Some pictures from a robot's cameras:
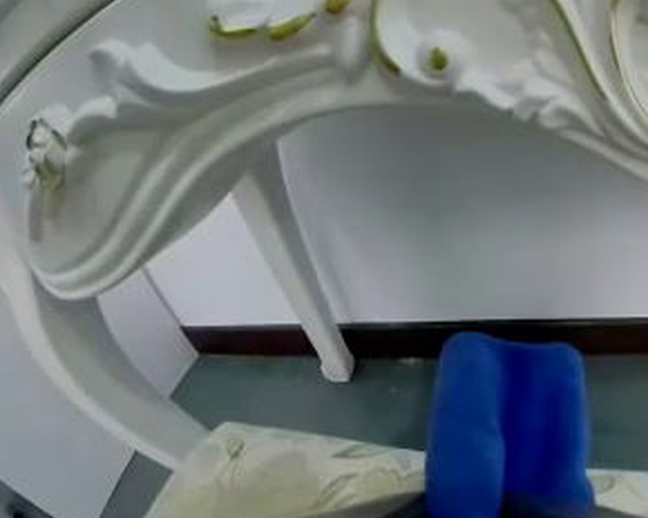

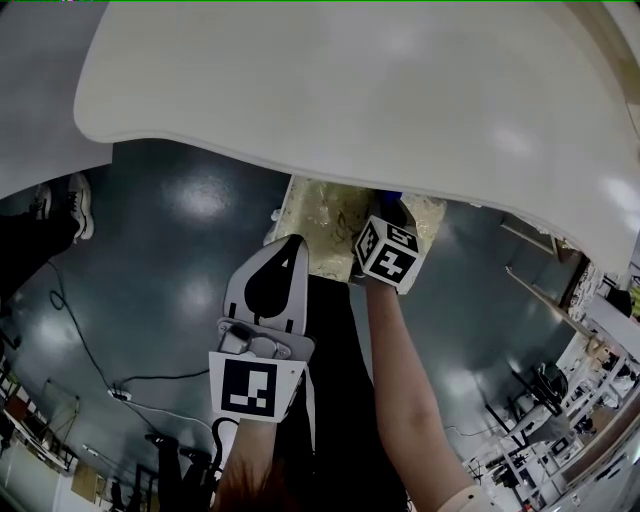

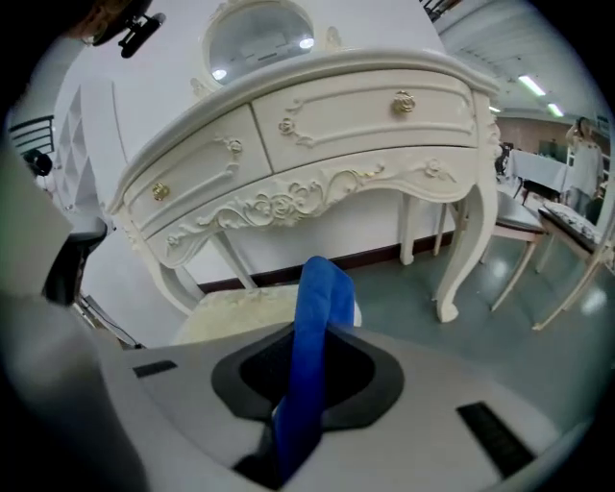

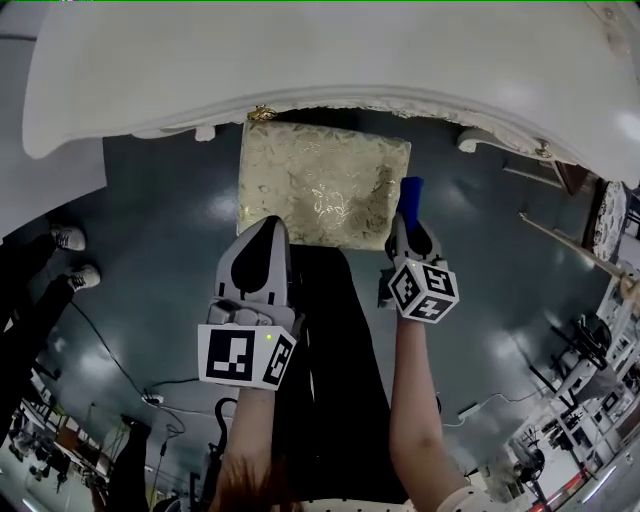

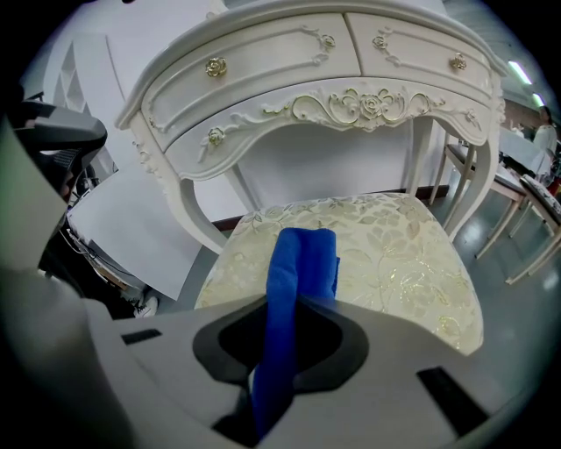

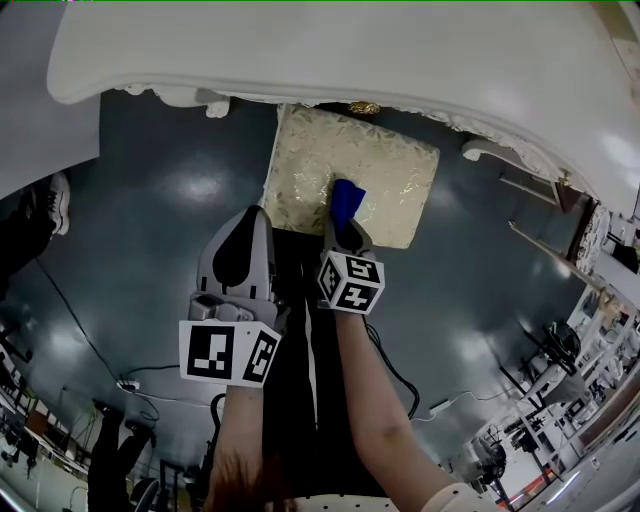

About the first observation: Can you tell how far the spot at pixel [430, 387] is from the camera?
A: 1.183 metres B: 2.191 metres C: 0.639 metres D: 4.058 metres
C
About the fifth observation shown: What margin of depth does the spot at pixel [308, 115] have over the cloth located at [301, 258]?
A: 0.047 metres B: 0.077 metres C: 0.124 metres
A
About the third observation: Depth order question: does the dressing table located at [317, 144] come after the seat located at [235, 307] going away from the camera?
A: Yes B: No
B
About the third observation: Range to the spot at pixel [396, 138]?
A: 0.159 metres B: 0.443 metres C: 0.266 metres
A
